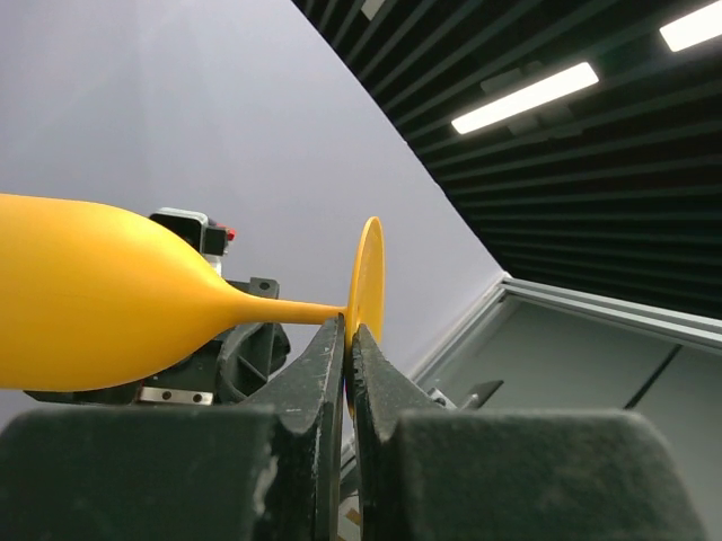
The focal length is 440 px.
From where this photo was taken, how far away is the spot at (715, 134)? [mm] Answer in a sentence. The distance between the lens and the spot at (715, 134) is 2115 mm.
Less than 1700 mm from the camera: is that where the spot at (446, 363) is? Yes.
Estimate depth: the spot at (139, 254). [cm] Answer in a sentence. Looking through the camera, the spot at (139, 254) is about 15.7 cm away.
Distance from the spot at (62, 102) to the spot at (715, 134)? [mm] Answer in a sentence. The distance from the spot at (715, 134) to the spot at (62, 102) is 2666 mm.
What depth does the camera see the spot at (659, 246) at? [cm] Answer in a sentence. The camera sees the spot at (659, 246) at a depth of 294.1 cm.
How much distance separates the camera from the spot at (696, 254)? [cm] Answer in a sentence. In camera coordinates, the spot at (696, 254) has a depth of 272.9 cm.
